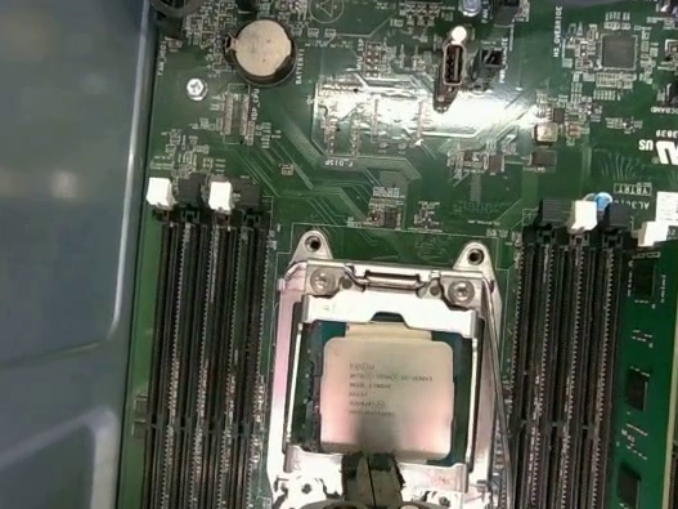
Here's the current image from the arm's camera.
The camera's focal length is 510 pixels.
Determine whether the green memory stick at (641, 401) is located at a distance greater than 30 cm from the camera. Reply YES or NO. NO
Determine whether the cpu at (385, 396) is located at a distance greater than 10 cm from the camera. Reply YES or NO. YES
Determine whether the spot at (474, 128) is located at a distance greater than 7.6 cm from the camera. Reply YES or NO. YES
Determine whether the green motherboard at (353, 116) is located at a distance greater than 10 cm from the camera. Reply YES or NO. YES
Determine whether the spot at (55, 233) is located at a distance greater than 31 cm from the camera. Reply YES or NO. NO
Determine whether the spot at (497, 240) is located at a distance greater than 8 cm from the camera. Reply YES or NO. YES
